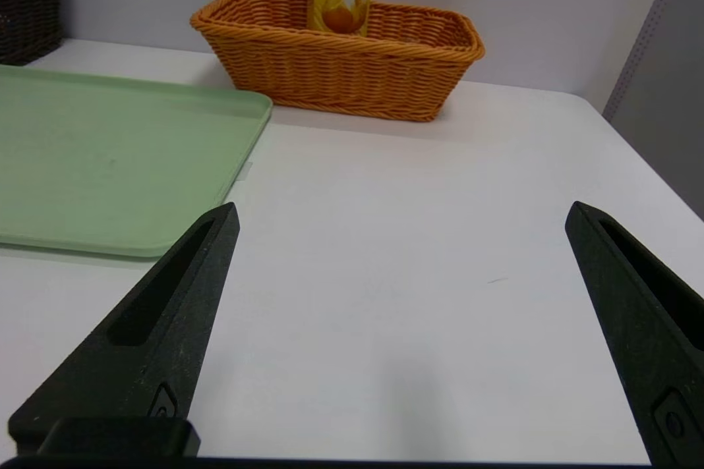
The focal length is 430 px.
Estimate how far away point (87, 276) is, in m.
0.256
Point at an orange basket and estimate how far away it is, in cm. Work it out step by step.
Position in the image: (385, 74)
Edges: (207, 42), (466, 69)
Size in the image = √((466 − 207)² + (69 − 42)²) = 260 px
Actual size ≈ 25.3 cm
Distance = focal length × actual size ÷ size in the image = 430 × 25.3 ÷ 260 = 41.8 cm
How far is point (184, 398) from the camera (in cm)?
8.3
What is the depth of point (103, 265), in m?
0.264
